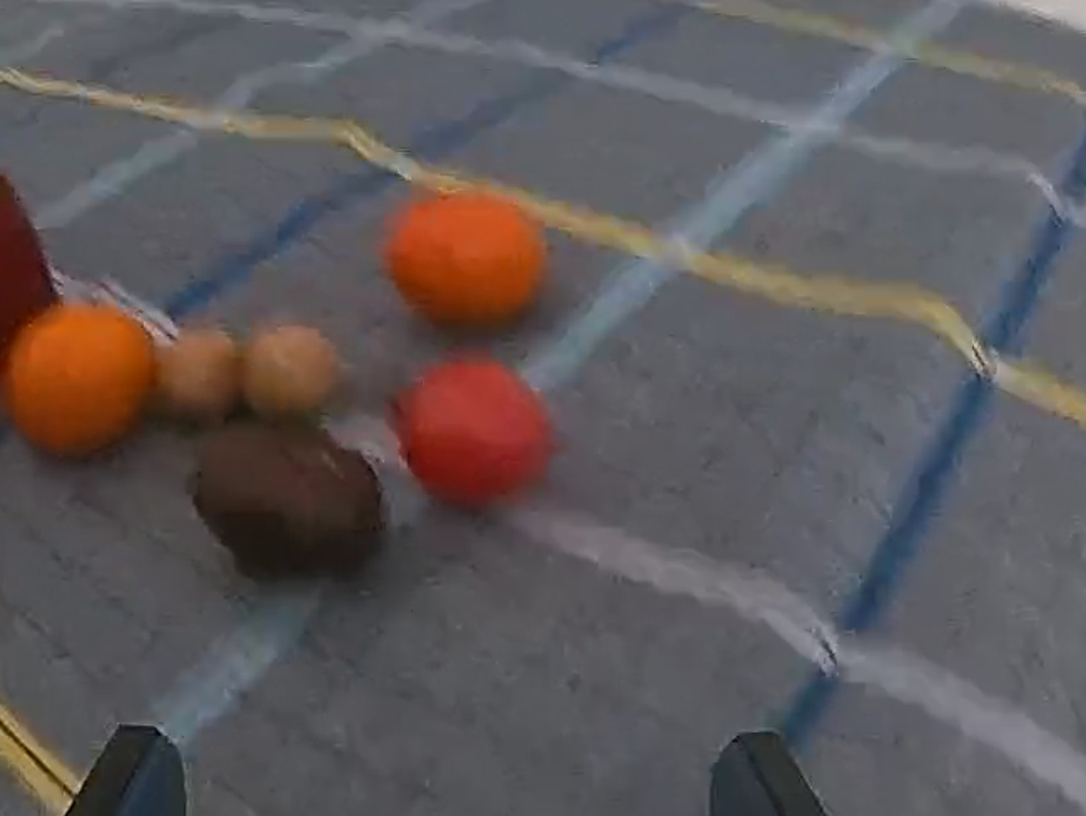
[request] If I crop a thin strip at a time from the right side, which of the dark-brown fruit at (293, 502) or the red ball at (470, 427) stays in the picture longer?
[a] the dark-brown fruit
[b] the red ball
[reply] [a]
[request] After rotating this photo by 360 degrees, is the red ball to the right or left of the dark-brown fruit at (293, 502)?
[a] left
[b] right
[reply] [b]
